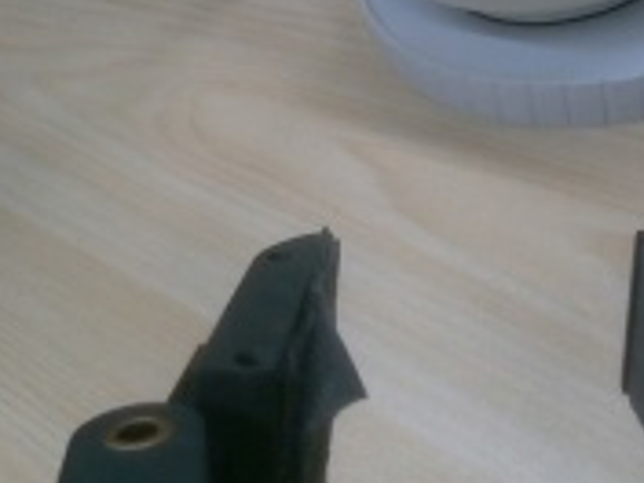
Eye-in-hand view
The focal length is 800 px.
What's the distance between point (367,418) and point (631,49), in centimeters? About 12.1 cm apart.
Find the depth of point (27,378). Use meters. Point (27,378) sits about 0.224 m away.
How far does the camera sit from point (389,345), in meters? Roughly 0.190 m from the viewpoint.
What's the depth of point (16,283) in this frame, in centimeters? Looks like 25.2 cm.
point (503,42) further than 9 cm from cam yes
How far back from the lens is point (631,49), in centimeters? Around 20.7 cm.
